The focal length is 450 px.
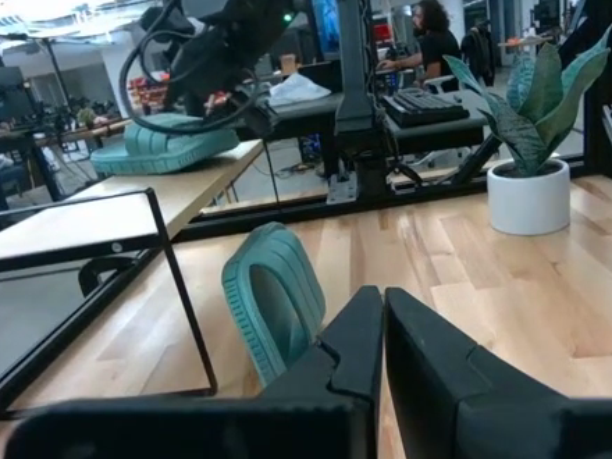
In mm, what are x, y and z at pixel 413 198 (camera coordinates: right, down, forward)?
(169, -49, 696)

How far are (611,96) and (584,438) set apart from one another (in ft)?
2.416

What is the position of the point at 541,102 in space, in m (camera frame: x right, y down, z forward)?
(0.264, -0.143, 0.483)

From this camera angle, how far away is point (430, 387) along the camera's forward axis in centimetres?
6.6

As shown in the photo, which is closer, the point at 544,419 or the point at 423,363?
the point at 544,419

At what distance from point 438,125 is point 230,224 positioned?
375 millimetres

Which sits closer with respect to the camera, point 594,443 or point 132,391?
point 594,443

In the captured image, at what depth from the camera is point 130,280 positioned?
24.15 inches

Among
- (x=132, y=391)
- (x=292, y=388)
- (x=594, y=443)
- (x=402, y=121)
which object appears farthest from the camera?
(x=402, y=121)

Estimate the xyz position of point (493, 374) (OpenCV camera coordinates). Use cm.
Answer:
(2.7, 2.1, 6.2)

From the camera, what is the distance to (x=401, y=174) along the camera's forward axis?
0.758m

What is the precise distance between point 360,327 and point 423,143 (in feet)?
2.298

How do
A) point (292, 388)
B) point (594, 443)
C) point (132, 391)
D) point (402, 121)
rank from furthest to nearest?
1. point (402, 121)
2. point (132, 391)
3. point (292, 388)
4. point (594, 443)

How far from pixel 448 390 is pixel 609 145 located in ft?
2.361

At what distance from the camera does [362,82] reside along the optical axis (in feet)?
2.193

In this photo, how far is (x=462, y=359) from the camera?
6.7 centimetres

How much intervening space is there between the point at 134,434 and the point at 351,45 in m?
0.686

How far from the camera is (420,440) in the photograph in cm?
7.2

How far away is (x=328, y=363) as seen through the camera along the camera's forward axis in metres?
0.067

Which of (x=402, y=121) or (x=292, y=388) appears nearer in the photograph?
(x=292, y=388)

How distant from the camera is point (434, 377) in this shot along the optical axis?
64mm

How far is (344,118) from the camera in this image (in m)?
0.694
